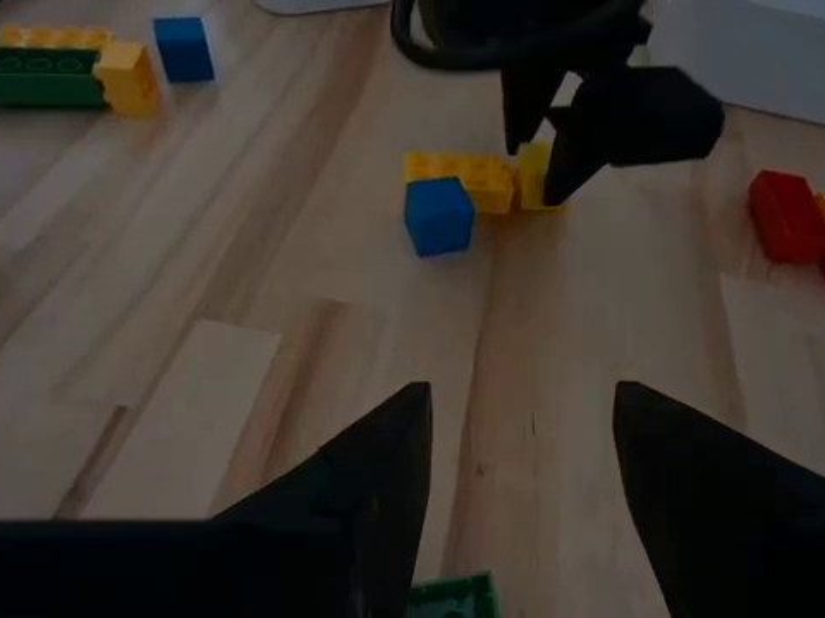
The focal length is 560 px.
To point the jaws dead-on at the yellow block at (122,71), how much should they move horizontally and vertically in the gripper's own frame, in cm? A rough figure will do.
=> left by 22 centimetres, then up by 8 centimetres
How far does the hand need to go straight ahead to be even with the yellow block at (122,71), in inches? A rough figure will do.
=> 10 inches
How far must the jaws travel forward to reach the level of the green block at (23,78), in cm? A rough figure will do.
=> 25 centimetres
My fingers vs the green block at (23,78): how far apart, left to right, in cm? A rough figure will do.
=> left by 28 centimetres
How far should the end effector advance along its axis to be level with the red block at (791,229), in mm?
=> 241 millimetres
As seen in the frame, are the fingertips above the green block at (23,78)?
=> no
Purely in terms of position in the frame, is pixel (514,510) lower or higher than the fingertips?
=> lower
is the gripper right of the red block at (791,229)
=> no
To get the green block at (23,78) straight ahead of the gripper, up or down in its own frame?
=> up
